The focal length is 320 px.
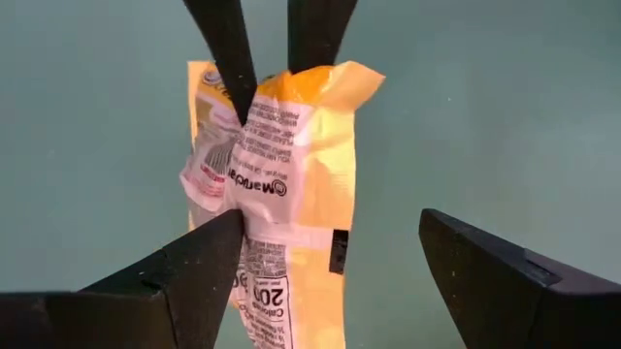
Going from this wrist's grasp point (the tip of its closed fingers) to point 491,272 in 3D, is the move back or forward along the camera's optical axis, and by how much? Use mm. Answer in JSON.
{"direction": "back", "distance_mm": 35}

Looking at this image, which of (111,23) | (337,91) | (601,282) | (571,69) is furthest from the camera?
(111,23)

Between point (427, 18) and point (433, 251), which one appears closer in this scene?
point (433, 251)

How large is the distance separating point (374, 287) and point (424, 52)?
145 mm

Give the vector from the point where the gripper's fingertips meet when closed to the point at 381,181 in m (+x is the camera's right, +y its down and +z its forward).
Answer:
(0.034, -0.014, 0.085)

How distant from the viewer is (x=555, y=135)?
176 mm

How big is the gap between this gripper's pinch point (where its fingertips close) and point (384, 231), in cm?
9.5

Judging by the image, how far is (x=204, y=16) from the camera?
9.2 centimetres

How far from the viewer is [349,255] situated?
0.200 metres

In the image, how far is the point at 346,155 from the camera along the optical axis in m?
0.098

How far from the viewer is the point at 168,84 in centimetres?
21.6

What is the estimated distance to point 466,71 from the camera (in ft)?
0.602

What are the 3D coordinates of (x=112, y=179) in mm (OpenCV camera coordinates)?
(-140, 4, 225)

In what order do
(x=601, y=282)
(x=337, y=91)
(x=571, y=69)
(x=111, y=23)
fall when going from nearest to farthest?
(x=601, y=282)
(x=337, y=91)
(x=571, y=69)
(x=111, y=23)

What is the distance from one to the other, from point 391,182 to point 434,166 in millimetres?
27

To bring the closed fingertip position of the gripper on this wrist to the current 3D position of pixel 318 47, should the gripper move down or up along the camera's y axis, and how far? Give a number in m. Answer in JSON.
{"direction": "up", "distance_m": 0.057}

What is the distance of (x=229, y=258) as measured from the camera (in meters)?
0.091

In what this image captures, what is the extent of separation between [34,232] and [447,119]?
0.998 ft

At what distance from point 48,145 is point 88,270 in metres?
0.098

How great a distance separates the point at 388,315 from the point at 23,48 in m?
0.322

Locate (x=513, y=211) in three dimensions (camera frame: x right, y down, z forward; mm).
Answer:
(119, 21, 182)

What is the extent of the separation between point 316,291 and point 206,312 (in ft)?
0.123

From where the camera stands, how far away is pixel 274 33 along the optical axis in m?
0.203

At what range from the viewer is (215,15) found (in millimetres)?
92

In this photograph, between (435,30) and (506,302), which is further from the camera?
(435,30)

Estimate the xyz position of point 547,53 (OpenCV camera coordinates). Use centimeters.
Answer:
(13.4, -6.8, 17.5)

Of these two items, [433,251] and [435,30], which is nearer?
[433,251]
